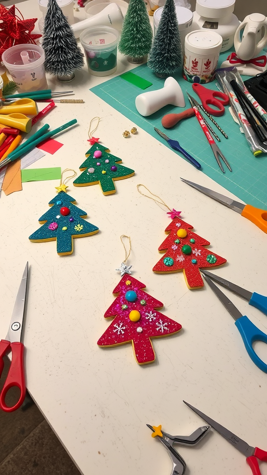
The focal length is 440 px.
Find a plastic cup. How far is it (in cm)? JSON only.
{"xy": [100, 49], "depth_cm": 68.8}
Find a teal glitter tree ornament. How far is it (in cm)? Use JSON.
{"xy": [63, 223], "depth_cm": 53.1}
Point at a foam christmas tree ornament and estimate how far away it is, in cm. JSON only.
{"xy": [135, 318], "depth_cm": 46.0}
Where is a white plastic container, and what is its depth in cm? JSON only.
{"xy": [201, 55], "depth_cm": 65.9}
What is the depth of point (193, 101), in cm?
66.4
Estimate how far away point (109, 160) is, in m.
0.59
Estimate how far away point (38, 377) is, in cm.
43.9
